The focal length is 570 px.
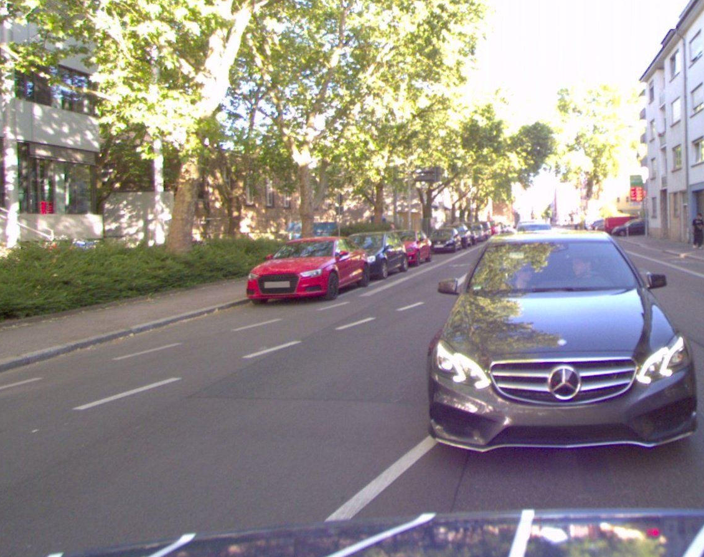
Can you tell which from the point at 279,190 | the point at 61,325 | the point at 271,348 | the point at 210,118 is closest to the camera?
the point at 271,348

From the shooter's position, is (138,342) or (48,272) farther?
(48,272)

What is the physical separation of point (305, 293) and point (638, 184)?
53.2 metres

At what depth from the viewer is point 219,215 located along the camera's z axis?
4782 centimetres

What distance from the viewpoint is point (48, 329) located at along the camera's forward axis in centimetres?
1202

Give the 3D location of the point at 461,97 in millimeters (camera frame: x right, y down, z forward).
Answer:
(6128, -9973, 30388)

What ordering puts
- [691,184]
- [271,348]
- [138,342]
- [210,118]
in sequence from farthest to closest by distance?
[691,184] > [210,118] > [138,342] > [271,348]

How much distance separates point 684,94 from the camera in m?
27.8

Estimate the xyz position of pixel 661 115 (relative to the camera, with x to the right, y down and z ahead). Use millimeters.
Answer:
(21163, -11164, 34240)

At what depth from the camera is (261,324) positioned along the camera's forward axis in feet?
37.9

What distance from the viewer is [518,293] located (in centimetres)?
541

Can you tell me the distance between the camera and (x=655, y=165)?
122 ft

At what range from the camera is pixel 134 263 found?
52.6 ft

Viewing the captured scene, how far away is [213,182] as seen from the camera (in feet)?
154

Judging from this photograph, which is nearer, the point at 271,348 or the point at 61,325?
the point at 271,348

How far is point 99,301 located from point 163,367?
214 inches

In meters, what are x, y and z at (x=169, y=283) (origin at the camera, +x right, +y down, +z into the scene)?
(-3.90, 0.02, 15.39)

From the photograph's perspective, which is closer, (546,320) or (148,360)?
(546,320)

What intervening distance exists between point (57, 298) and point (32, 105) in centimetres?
1962

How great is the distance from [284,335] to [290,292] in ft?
9.06

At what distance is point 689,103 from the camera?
2701cm

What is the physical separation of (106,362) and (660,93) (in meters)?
37.2

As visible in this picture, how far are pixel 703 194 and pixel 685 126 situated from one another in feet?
15.2
